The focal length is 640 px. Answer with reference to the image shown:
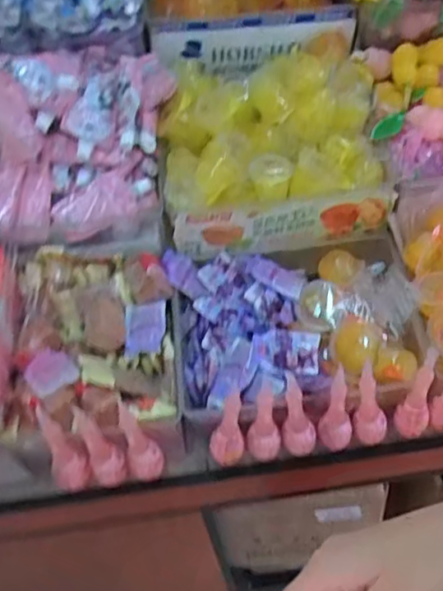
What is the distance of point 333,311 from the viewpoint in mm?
860

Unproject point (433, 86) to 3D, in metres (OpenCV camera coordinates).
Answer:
(0.309, -0.300, 0.940)

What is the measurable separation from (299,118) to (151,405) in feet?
1.428

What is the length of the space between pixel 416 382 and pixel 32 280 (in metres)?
0.509

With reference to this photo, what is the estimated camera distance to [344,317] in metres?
0.852

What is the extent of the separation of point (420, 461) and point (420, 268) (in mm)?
263

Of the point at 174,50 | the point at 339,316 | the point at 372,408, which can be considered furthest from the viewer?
the point at 174,50

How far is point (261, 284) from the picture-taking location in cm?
87.5

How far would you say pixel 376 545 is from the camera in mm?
330

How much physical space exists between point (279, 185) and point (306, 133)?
0.106 meters

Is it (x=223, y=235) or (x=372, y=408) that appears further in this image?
(x=223, y=235)

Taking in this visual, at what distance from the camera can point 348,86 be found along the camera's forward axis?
0.879 metres

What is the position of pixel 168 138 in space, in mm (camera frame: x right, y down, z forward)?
(-70, -213, 926)

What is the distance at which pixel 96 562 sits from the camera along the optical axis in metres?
1.254

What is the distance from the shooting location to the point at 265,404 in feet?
2.419

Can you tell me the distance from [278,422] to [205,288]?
219 mm

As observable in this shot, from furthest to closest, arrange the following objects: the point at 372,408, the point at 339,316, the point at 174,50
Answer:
the point at 174,50 > the point at 339,316 > the point at 372,408

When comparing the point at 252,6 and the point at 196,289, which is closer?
the point at 196,289

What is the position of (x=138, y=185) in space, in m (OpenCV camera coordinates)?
(-0.105, -0.141, 0.877)

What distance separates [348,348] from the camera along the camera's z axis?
842 millimetres

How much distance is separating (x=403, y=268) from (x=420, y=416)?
211mm

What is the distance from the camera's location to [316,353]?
799mm
